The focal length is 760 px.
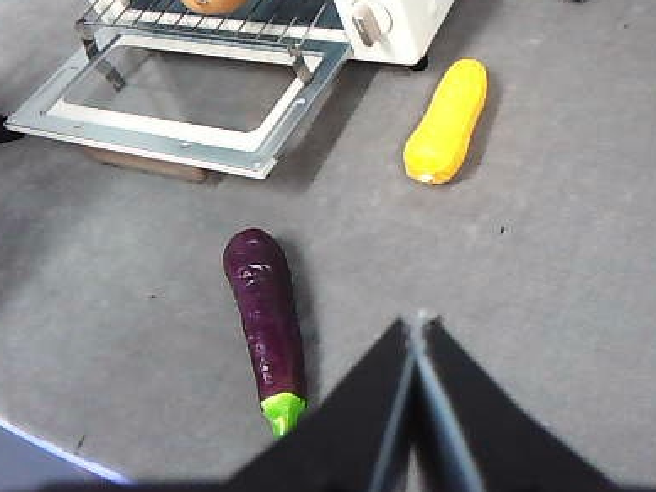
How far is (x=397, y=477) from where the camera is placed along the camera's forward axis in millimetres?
105

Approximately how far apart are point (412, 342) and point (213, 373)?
0.461 m

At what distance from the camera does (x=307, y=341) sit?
1.818ft

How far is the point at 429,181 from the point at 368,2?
0.515ft

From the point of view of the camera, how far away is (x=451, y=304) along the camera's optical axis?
1.754ft

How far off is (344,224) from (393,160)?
0.237 feet

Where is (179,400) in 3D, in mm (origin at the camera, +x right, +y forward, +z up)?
(-102, 559, -107)

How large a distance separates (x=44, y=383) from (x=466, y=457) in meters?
0.569

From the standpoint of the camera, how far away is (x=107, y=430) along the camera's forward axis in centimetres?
56.3

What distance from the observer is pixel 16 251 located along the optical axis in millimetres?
699

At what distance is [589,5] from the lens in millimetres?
666

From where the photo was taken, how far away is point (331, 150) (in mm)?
658

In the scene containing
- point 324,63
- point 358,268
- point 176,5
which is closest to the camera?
point 358,268

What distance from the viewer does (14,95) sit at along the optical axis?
84.3cm

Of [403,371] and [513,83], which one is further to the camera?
[513,83]

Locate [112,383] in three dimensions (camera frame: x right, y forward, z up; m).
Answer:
(-0.154, 0.585, -0.098)

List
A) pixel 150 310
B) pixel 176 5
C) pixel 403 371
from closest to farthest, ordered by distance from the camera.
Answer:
pixel 403 371, pixel 150 310, pixel 176 5

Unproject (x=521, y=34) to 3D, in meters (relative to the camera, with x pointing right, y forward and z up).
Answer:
(0.177, 0.672, 0.194)

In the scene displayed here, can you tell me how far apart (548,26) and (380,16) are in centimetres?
16.7

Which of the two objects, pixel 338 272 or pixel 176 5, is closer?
pixel 338 272

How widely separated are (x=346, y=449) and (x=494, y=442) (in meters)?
0.017

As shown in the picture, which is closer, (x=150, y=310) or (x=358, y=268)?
(x=358, y=268)

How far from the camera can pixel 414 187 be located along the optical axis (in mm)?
606
